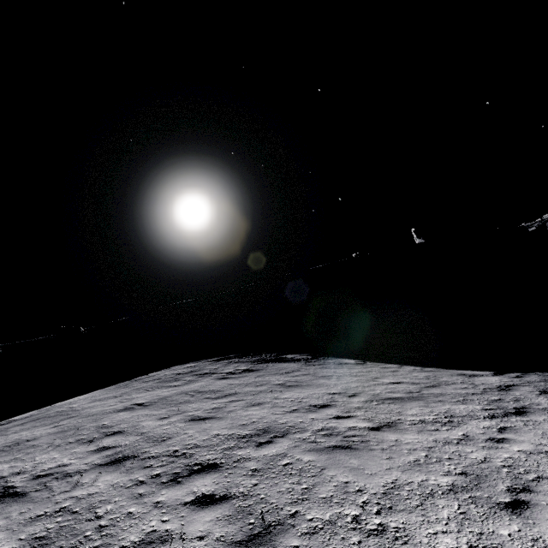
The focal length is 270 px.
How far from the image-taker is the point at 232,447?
585 cm

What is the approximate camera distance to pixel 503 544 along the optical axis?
2.80 m

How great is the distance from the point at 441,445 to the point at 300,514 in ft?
10.5

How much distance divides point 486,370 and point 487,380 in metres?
1.80

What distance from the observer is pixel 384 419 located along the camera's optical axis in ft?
22.1

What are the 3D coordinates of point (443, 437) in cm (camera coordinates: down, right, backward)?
(327, 337, -546)

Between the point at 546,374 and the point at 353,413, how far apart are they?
24.9 ft

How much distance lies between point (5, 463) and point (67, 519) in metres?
4.41

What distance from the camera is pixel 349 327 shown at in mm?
28672

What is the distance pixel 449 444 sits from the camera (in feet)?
16.9

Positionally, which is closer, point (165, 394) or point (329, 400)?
point (329, 400)

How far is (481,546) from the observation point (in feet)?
9.18

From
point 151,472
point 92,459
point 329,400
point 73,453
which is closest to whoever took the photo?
point 151,472

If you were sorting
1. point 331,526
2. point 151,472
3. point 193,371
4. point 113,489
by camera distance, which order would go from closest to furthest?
1. point 331,526
2. point 113,489
3. point 151,472
4. point 193,371

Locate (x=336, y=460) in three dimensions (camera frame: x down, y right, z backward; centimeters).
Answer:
(334, 113, -491)

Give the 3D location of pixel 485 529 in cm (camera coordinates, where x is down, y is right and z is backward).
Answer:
(282, 233, -302)

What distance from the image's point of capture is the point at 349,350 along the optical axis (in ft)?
58.4

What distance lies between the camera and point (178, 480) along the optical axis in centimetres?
471

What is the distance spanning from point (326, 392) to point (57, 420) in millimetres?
9917

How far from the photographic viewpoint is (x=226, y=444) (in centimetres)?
601

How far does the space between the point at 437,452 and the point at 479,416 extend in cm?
245

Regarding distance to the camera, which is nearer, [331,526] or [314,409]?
[331,526]

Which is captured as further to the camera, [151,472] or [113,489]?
[151,472]
